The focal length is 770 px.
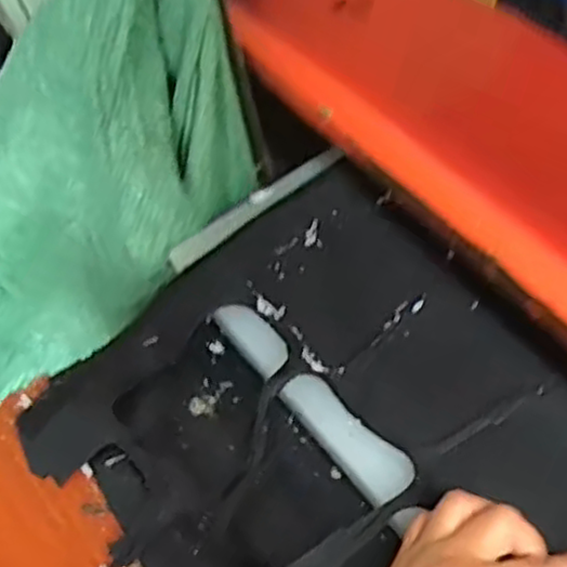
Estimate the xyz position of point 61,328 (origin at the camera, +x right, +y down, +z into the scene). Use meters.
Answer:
(-0.227, 0.049, 0.818)

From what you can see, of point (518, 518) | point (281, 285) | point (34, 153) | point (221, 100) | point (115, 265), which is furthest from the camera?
point (115, 265)

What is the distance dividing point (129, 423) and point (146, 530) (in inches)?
3.10

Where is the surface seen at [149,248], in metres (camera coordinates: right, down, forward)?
(-0.103, -0.026, 0.618)

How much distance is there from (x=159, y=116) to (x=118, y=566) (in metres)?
0.332

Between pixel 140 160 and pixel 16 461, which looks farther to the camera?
pixel 140 160

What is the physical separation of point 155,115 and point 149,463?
26.7 centimetres

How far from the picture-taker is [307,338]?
51.1cm

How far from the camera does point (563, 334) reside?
43.4 cm

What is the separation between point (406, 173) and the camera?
19.89 inches

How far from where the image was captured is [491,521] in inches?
15.29

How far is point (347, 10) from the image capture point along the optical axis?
19.55 inches

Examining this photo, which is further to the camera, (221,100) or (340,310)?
(221,100)

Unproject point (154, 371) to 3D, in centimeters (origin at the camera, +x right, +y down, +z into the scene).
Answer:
(-9.1, 6.4, 55.5)

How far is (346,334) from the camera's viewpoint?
0.513 m

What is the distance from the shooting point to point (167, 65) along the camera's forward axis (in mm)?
608

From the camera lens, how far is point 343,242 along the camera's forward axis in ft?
1.841

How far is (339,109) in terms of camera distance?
54.1 centimetres

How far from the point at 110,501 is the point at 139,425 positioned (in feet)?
0.177

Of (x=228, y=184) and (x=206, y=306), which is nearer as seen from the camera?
(x=206, y=306)

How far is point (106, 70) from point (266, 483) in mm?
305

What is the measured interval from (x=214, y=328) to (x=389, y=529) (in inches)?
8.27

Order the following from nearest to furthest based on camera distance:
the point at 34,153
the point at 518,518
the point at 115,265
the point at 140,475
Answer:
the point at 518,518
the point at 140,475
the point at 34,153
the point at 115,265
